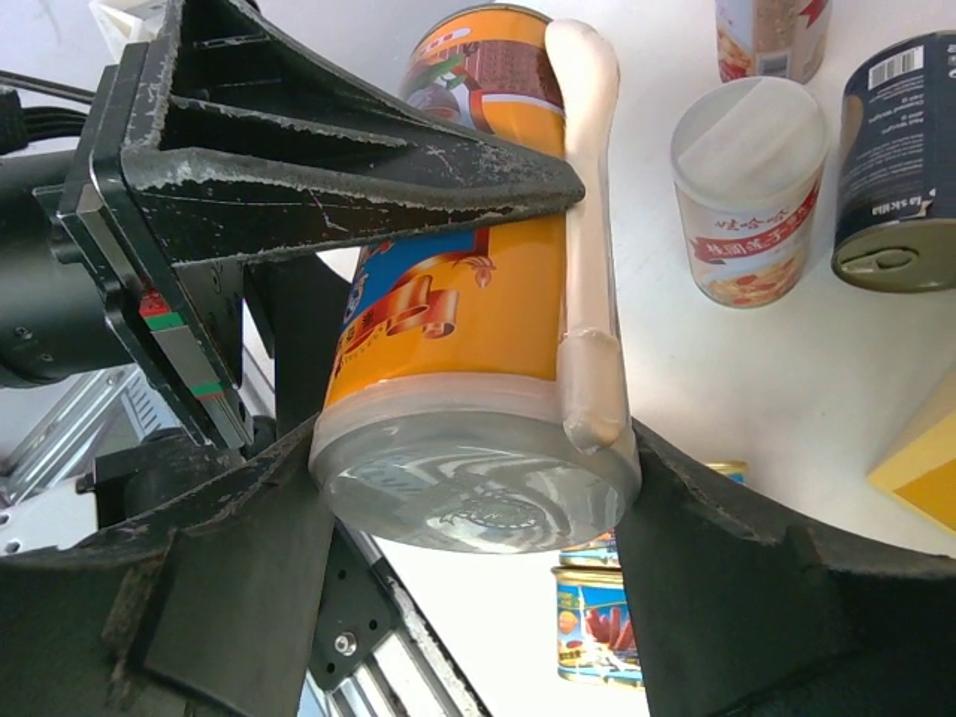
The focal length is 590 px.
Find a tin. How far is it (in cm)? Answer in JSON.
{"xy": [898, 127], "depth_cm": 27.9}
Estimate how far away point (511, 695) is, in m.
0.333
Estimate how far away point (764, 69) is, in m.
0.364
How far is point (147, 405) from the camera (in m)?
0.532
